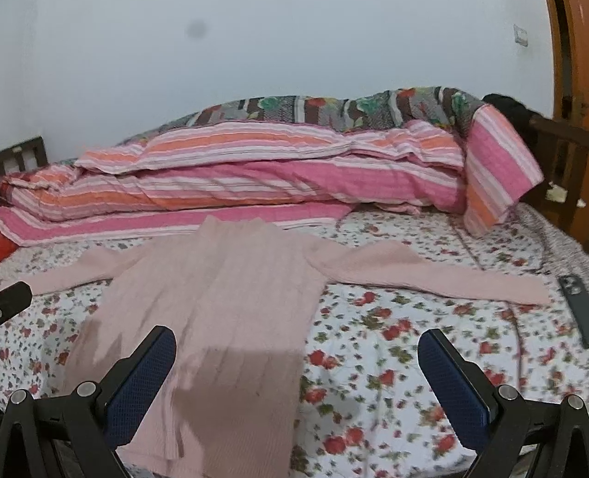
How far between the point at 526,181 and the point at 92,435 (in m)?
0.69

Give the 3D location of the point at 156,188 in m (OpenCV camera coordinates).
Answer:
(-0.351, -0.130, 0.658)

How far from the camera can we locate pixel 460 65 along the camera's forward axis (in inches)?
30.88

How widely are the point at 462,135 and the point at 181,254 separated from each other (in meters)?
0.73

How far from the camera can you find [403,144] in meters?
0.63

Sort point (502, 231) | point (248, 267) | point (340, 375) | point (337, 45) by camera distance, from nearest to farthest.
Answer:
point (340, 375)
point (248, 267)
point (502, 231)
point (337, 45)

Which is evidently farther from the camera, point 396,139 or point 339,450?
point 396,139

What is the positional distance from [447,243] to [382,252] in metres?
0.20

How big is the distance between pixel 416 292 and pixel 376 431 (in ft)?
0.69

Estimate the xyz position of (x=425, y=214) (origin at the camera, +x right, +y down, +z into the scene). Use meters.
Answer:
(0.343, -0.067, 0.689)

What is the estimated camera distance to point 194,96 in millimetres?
873

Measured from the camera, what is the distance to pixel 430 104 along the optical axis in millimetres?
634

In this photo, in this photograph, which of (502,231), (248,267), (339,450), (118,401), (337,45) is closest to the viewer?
(118,401)

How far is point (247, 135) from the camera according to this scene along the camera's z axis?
66.0 cm

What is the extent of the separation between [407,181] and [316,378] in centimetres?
51.3

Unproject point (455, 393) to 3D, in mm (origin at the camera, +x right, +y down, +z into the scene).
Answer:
(53, 50, 72)

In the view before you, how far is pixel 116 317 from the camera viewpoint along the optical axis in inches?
14.08

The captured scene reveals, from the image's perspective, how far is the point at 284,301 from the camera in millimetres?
381

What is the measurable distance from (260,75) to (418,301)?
2.738ft

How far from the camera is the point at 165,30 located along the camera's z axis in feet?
2.46

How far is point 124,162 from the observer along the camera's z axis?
0.66 m

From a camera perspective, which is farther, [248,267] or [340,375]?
[248,267]
